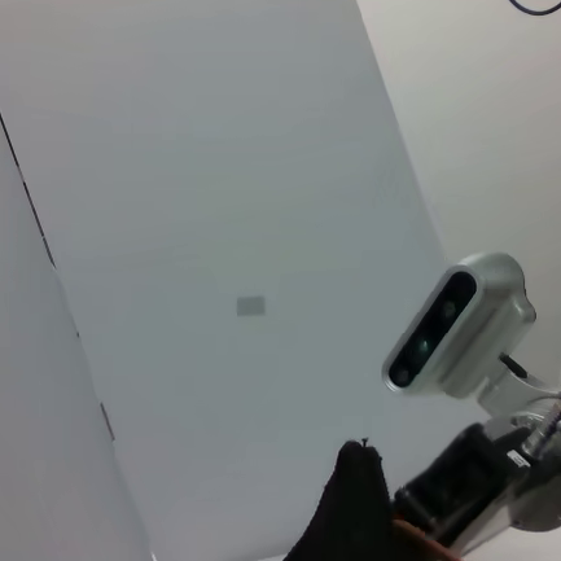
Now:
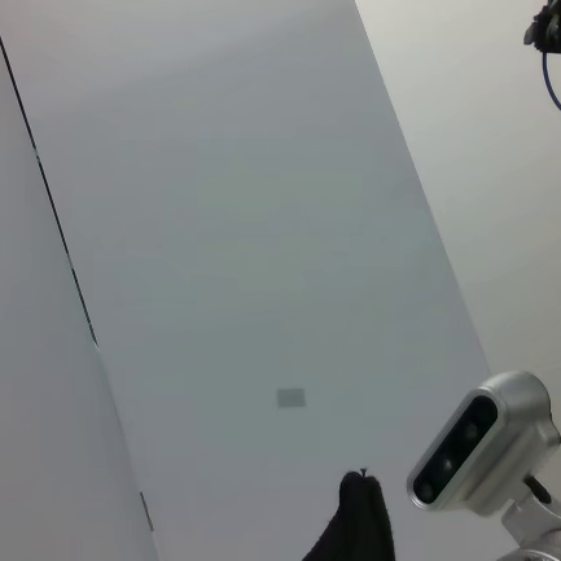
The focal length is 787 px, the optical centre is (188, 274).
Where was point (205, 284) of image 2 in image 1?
[162, 195]
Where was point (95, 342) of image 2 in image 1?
[52, 263]
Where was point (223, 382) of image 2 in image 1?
[183, 295]
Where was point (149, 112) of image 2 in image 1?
[98, 12]
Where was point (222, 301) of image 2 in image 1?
[180, 212]
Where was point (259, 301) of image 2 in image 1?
[218, 211]
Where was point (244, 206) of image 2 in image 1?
[200, 113]
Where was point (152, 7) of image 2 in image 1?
out of view
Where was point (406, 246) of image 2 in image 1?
[366, 152]
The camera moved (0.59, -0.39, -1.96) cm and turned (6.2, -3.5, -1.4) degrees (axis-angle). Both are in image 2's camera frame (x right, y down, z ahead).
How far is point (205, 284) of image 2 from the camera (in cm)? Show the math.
Match in image 1: (162, 195)
Lens distortion: small
With the camera's turn undone = (162, 195) rotated by (-6.2, 3.5, 1.4) degrees = (211, 280)
Parallax in x = 211 − 205 = 6 px, too small to triangulate
Depth by eye ≈ 90.3 cm
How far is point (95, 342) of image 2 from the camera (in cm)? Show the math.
Match in image 1: (52, 263)
Lens distortion: small
With the camera's turn undone = (52, 263) rotated by (-6.2, 3.5, 1.4) degrees = (100, 345)
Parallax in x = 100 − 95 = 5 px, too small to triangulate
Depth by eye ≈ 94.4 cm
